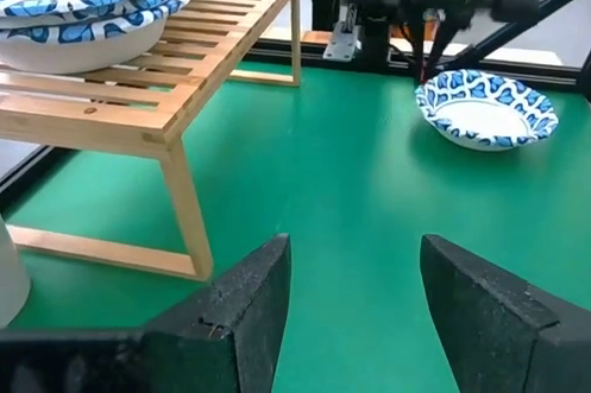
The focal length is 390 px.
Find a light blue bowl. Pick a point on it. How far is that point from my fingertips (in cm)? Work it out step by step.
Where the fingertips would meet: pixel (357, 250), depth ≈ 11.0 cm
Light blue bowl: pixel (486, 112), depth ≈ 57.0 cm
Forward = object depth - fingertip depth = 57.0 - 11.0 = 46.0 cm
Right of the fingertips ≈ 23.5 cm
Down from the fingertips ≈ -12.5 cm
Total distance = sqrt(forward^2 + right^2 + down^2) = sqrt(46.0^2 + 23.5^2 + (-12.5)^2) = 53.1 cm
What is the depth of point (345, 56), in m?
0.68
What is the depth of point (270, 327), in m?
0.08
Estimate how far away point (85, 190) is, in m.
0.43
